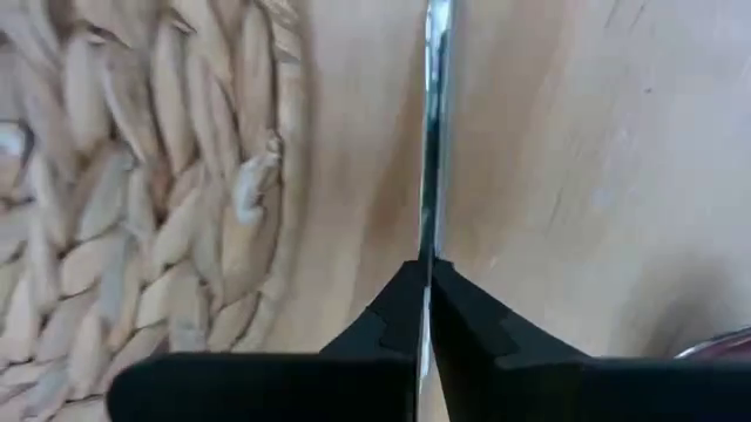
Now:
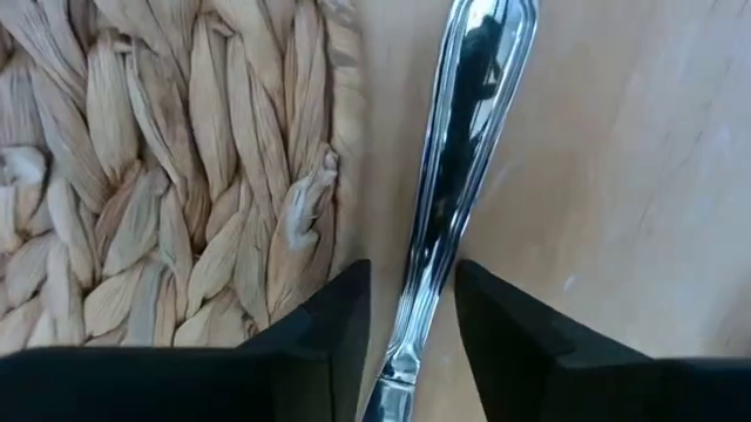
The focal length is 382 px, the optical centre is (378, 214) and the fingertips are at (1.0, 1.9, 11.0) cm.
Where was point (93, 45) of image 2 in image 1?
[69, 36]
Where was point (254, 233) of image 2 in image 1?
[209, 207]
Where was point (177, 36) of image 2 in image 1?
[142, 31]
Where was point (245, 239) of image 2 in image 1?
[202, 212]
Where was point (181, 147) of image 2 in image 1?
[146, 129]
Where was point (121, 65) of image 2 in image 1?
[94, 54]
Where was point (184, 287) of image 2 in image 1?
[148, 254]
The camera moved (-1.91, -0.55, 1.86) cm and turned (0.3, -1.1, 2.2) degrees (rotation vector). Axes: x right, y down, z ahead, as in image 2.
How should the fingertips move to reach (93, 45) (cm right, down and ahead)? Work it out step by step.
Match in image 1: (69, 36)
Lens distortion: small
Without the rotation = (69, 36) rotated by (-0.3, 1.1, -2.2) degrees = (75, 53)
Disparity in x = 75 - 93 = -18 px
Pixels from centre = 75 - 378 = -303 px
Depth = (focal length × move right - pixels from centre × move ahead) / disparity = (382 × (-1.91) - (-303) × 1.86) / (-18) = (-729.62 - (-563.58)) / (-18) = -166.04 / (-18) = 9.2 cm
Right of the camera ≈ -7.0 cm
Down from the camera ≈ -4.2 cm
Offset = (right, down, depth) - fingertips = (-7.0, -4.2, 9.2) - (1.0, 1.9, 11.0) = (-8.0, -6.1, -1.8) cm
Is that point where the fingertips would close? no
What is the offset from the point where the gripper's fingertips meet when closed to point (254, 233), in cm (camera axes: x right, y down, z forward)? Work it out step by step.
Match in image 1: (209, 207)
Lens distortion: small
Without the rotation = (209, 207) rotated by (-0.3, 1.1, -2.2) degrees = (218, 215)
Disparity in x = 218 - 254 = -36 px
Pixels from centre = 218 - 378 = -160 px
Depth = (focal length × move right - pixels from centre × move ahead) / disparity = (382 × (-1.91) - (-160) × 1.86) / (-36) = (-729.62 - (-297.6)) / (-36) = -432.02 / (-36) = 12.0 cm
Right of the camera = (x - centre x) × depth / focal length = (254 - 378) × 12.0 / 382 = -3.9 cm
Down from the camera = (y - centre y) × depth / focal length = (233 - 214) × 12.0 / 382 = 0.6 cm
Offset = (right, down, depth) - fingertips = (-3.9, 0.6, 12.0) - (1.0, 1.9, 11.0) = (-4.9, -1.3, 1.0) cm
Is that point where the fingertips would close? maybe
